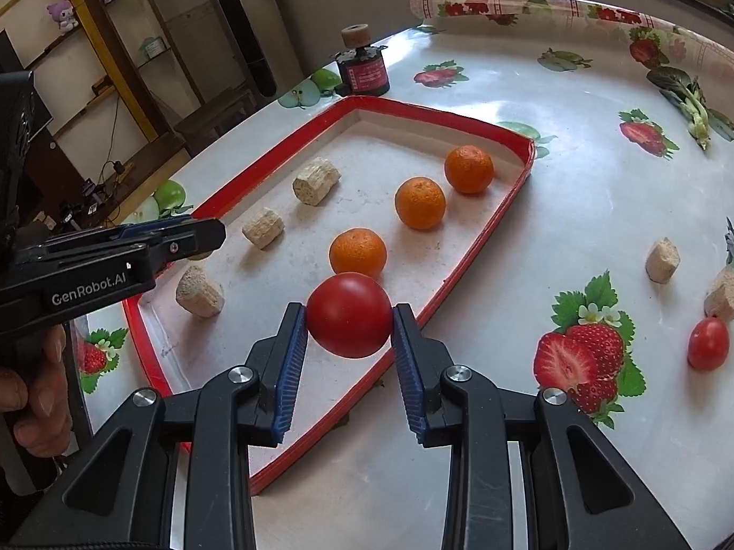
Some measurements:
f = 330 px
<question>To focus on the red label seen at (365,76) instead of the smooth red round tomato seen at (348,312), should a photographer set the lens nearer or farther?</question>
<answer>farther</answer>
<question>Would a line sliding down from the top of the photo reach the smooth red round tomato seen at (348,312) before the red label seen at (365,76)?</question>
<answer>no</answer>
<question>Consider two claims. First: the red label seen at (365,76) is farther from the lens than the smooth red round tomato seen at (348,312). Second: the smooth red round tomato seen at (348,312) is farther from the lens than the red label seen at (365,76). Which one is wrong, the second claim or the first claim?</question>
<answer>the second claim</answer>
